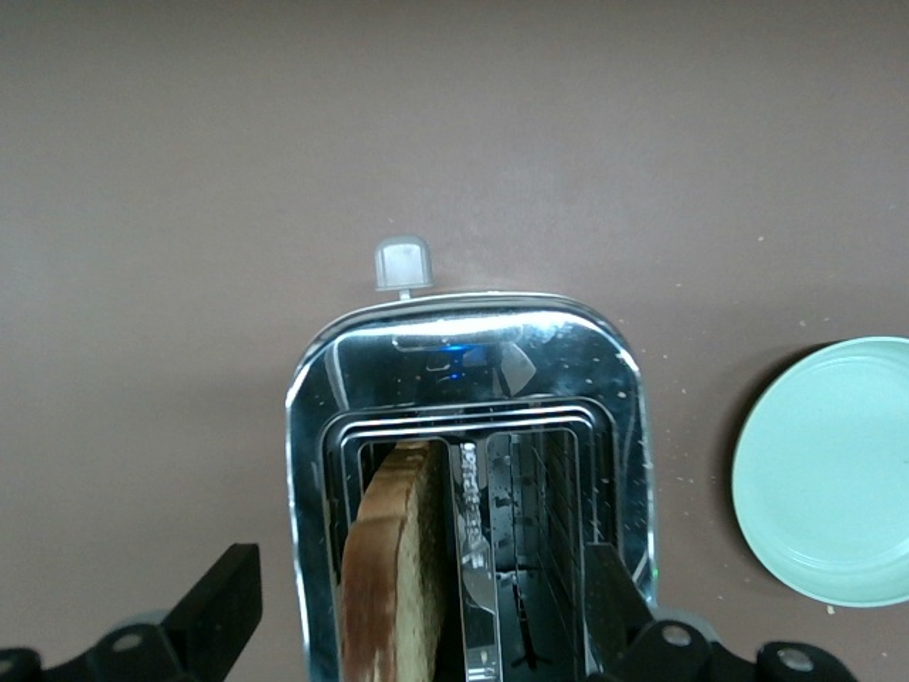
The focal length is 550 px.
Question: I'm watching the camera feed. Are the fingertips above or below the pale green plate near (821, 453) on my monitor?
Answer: below

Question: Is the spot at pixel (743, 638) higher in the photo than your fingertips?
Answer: no

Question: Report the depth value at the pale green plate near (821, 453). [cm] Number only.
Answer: 40.7

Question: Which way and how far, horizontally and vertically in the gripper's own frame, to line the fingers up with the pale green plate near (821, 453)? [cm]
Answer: 28.1 right and 3.9 down

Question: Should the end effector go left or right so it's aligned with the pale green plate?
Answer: right

